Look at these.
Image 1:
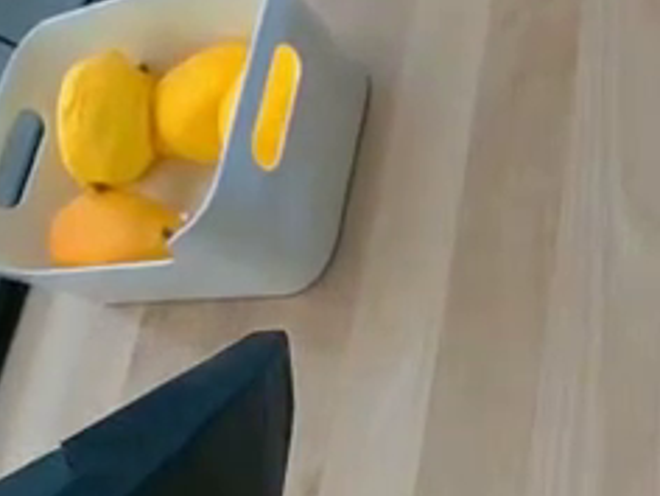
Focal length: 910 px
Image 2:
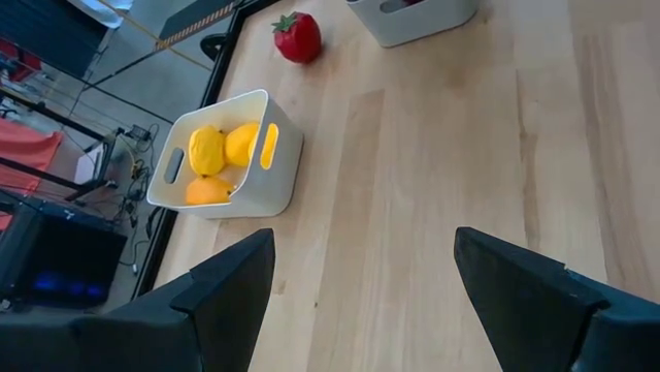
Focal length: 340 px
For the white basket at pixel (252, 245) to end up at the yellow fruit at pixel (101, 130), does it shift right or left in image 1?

left

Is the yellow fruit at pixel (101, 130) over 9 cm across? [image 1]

No.

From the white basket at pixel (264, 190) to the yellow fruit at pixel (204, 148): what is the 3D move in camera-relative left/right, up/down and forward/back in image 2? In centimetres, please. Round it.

left by 9, then up by 5, then forward by 6

